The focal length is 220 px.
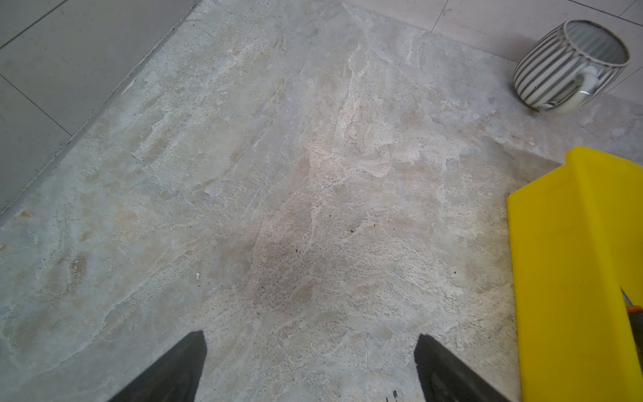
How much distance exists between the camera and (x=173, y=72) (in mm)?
266

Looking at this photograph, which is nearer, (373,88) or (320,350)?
(320,350)

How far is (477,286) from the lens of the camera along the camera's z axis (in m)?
0.213

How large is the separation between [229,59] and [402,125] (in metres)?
0.231

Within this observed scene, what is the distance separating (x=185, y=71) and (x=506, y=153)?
0.406 meters

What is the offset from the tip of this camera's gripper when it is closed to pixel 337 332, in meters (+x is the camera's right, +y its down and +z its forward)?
(0.018, 0.045, 0.088)

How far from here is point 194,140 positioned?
0.770 feet

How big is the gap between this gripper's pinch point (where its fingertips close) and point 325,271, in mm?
106

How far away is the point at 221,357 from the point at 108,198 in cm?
16.4

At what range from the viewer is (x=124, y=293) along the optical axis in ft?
0.575

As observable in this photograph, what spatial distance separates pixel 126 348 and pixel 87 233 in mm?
96

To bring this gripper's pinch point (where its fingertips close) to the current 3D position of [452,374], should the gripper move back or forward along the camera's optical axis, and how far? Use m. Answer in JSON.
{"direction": "back", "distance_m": 0.024}

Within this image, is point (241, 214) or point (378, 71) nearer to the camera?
point (241, 214)

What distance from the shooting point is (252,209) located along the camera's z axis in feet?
0.702

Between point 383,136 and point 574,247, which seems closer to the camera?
point 574,247

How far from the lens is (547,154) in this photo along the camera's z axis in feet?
0.958

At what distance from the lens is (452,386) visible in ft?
0.233

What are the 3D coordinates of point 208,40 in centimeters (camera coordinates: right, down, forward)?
(-13.9, -20.4, 29.4)

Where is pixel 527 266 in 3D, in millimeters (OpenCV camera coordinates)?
(197, 52, 208)

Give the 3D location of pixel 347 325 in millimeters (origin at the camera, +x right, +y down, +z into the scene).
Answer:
(27, 92, 186)

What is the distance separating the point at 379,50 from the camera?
0.330 metres

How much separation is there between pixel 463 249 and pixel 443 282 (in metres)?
0.042

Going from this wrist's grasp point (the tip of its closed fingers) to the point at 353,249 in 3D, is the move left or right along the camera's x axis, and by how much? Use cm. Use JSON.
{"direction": "right", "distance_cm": 3.6}

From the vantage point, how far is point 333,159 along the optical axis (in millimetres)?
246

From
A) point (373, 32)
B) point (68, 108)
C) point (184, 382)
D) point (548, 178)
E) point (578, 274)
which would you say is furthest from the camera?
point (373, 32)

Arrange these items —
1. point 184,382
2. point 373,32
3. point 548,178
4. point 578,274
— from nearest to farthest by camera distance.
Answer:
1. point 184,382
2. point 578,274
3. point 548,178
4. point 373,32

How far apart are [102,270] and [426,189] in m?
0.307
